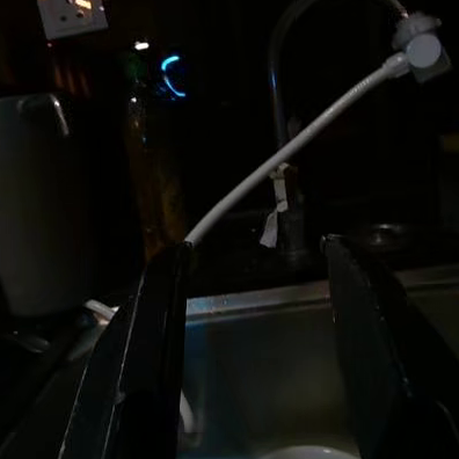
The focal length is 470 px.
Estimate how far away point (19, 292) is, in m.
0.520
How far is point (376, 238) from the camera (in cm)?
56.3
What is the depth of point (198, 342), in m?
0.504
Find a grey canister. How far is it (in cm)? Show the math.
Position in the image: (22, 203)
Endpoints: (11, 96), (64, 310)
Size in the image = sqrt((64 - 11)^2 + (310 - 96)^2) = 220 px
True size ≈ 23.9 cm
Depth = focal length * true size / size in the image = 470 * 23.9 / 220 = 51.1 cm
